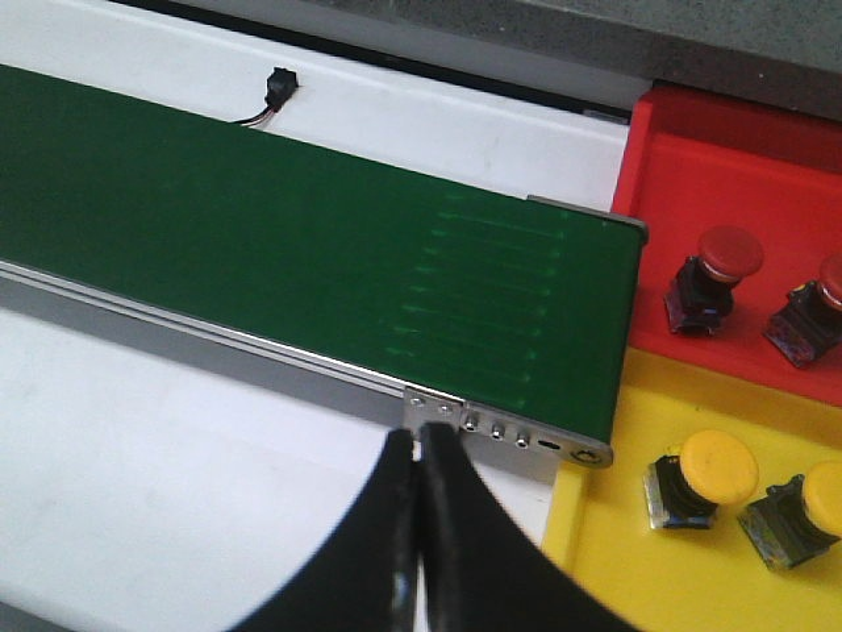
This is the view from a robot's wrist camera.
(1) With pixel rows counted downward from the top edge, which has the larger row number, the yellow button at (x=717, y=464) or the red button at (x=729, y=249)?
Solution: the yellow button
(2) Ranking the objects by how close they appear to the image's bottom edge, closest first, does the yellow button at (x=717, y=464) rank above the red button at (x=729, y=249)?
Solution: yes
